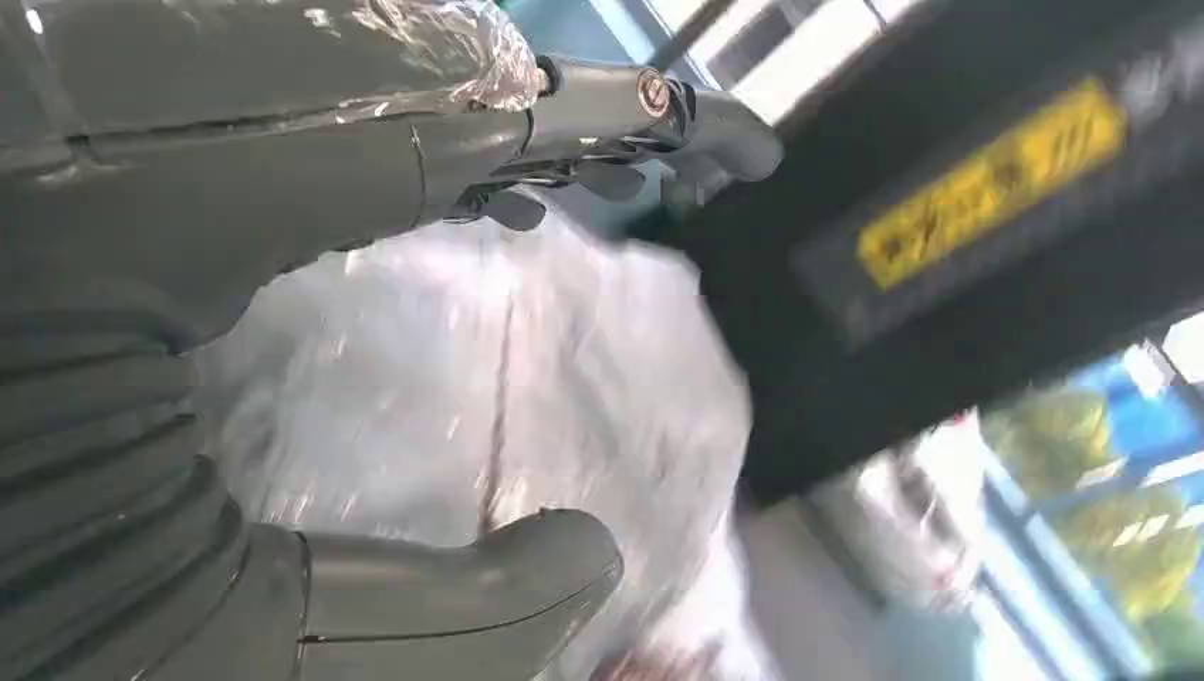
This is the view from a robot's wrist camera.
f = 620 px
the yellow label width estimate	28 millimeters
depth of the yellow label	224 millimeters
